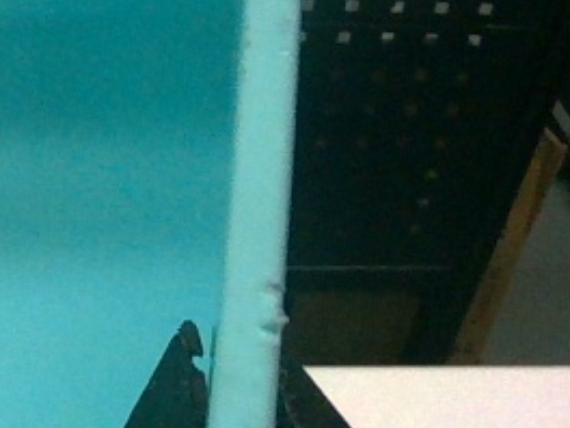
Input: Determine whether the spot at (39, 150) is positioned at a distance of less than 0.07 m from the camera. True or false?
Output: false
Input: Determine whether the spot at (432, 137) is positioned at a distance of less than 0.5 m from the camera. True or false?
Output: false
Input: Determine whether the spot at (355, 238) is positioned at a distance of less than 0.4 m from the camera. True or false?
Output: false
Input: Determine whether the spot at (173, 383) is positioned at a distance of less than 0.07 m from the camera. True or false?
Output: false
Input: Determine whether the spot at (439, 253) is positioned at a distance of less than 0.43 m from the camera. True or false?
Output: false
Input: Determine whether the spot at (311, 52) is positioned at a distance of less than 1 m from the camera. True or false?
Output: true
